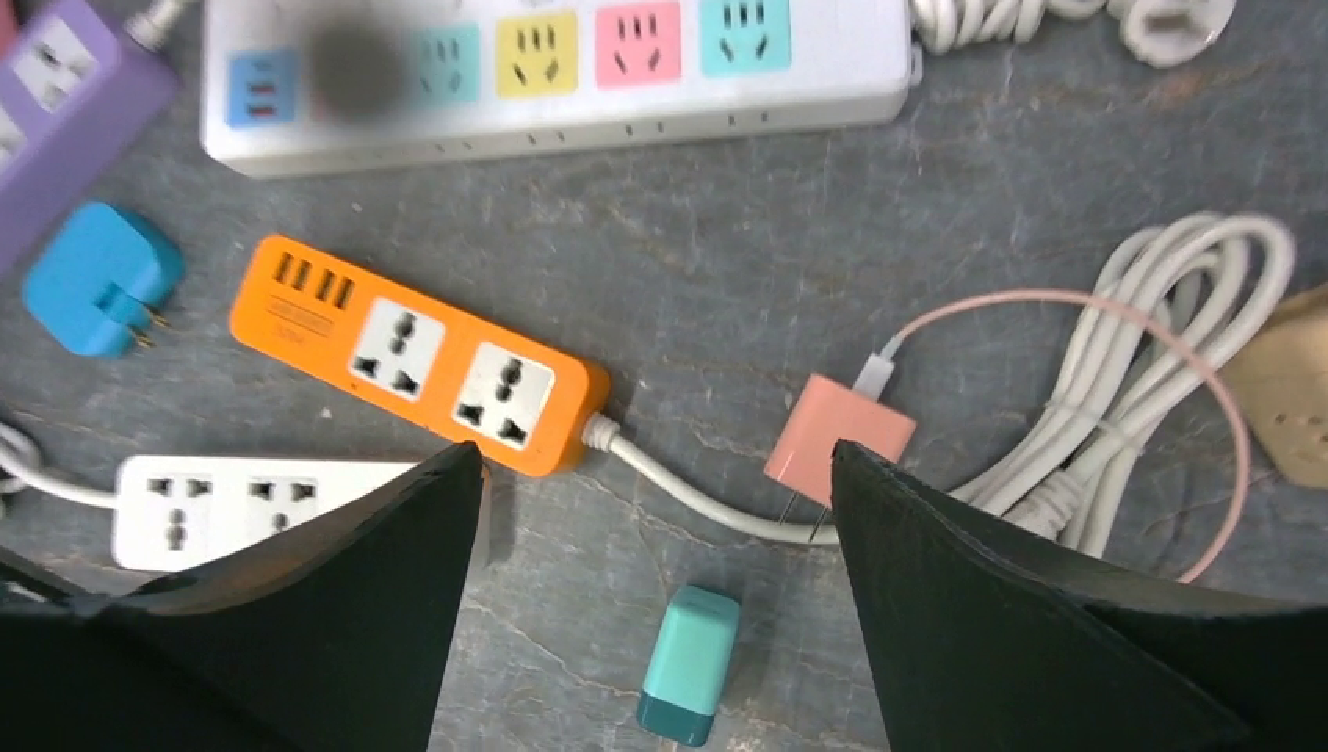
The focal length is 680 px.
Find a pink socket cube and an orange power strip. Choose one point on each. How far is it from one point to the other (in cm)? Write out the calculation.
Pink socket cube: pixel (647, 38), depth ≈ 26.4 cm
Orange power strip: pixel (500, 392), depth ≈ 26.6 cm
Gap across the image ≈ 15.0 cm
Depth gap = 26.6 − 26.4 = 0.2 cm
Distance = √(gap across the image² + depth gap²) = √(15.0² + 0.2²) = 15.0 cm
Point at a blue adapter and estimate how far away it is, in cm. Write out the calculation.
Location: (108, 270)
Edges: (59, 341), (146, 220)
Size in pixels = √((146 − 59)² + (341 − 220)²) = 149 px
Actual size ≈ 7.0 cm
Distance from the camera = focal length × actual size / size in pixels = 680 × 7.0 / 149 = 31.9 cm
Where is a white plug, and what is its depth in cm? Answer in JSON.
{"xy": [201, 505], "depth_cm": 28.2}
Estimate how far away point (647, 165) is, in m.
0.291
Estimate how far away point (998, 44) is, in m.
0.270
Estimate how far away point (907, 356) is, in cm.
26.8
